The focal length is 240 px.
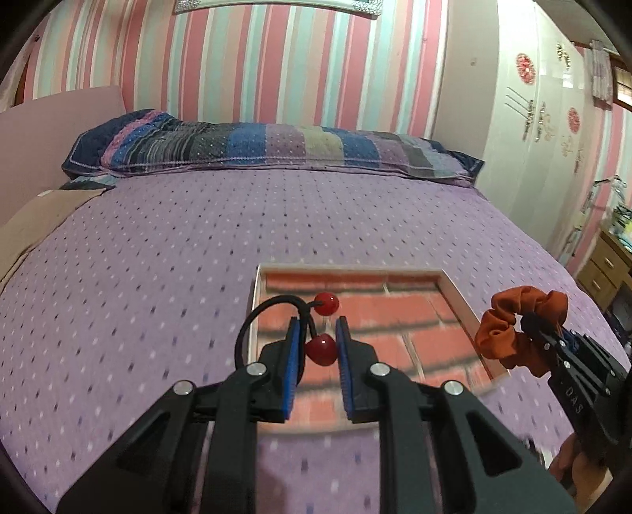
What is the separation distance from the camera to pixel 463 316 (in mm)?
343

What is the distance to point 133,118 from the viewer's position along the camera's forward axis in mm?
950

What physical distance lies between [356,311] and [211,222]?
1.247 feet

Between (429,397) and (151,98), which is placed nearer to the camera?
(429,397)

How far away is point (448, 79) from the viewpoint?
1.160 m

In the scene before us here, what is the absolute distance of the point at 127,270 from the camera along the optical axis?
359 millimetres

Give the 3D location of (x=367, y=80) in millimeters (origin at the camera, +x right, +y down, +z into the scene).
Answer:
(338, -1177, 1255)

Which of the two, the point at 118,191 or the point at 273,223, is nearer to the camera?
the point at 273,223

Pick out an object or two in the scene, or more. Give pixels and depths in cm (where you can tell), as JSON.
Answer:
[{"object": "striped pillow", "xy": [277, 152], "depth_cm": 90.3}, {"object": "cherry hair tie", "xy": [321, 352]}]

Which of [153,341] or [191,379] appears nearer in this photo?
[191,379]

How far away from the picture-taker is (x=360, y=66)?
1.193 meters

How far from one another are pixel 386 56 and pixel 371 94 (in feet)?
1.054

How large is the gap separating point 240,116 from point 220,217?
1157 mm

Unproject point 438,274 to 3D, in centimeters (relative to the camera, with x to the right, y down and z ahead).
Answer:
(22.8, 2.7, 41.4)

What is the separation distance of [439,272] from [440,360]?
18.2 centimetres

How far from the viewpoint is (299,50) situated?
3.601 feet

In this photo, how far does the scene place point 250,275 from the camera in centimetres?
38.9

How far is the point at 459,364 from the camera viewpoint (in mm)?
280
